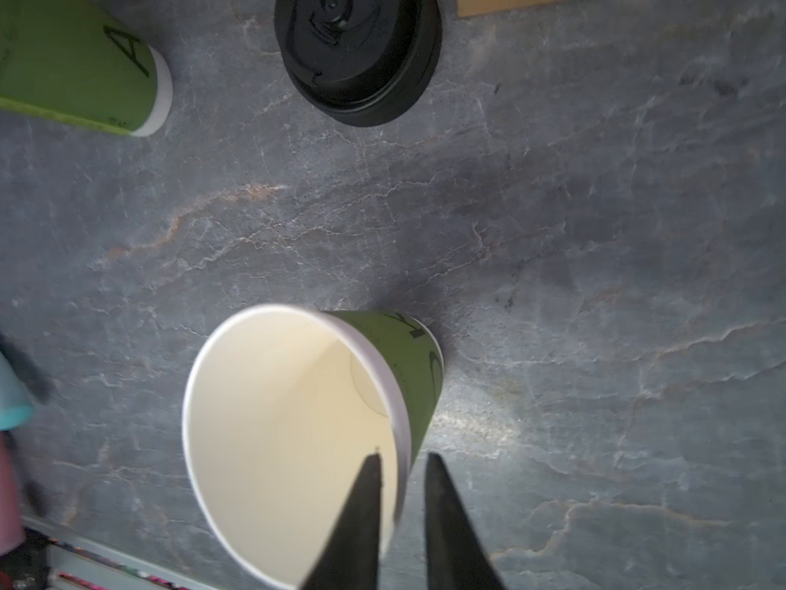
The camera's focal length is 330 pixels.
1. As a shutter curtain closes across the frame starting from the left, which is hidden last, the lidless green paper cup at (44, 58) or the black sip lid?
the black sip lid
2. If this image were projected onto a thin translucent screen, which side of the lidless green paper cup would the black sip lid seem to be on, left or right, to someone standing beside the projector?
right
